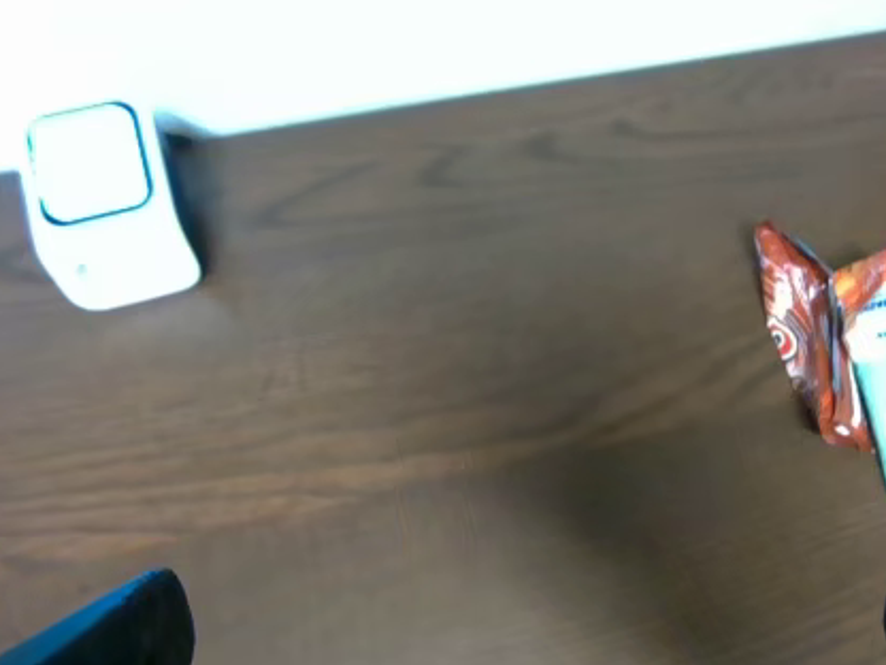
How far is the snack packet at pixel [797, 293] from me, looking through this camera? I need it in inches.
The camera is 18.5 in from the snack packet at pixel [797, 293].
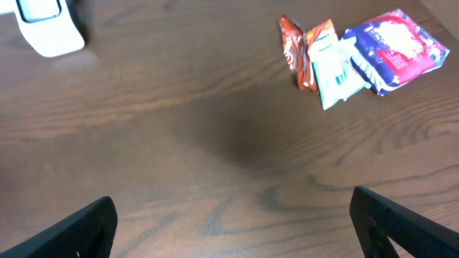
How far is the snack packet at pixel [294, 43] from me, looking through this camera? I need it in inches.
The camera is 17.5 in from the snack packet at pixel [294, 43].
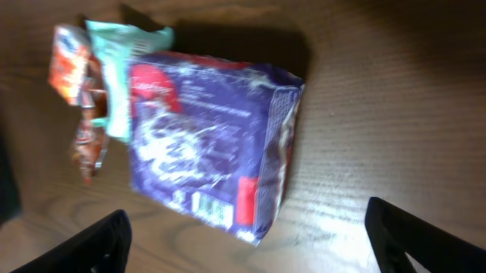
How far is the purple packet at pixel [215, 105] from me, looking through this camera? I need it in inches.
The camera is 5.9 in from the purple packet at pixel [215, 105].
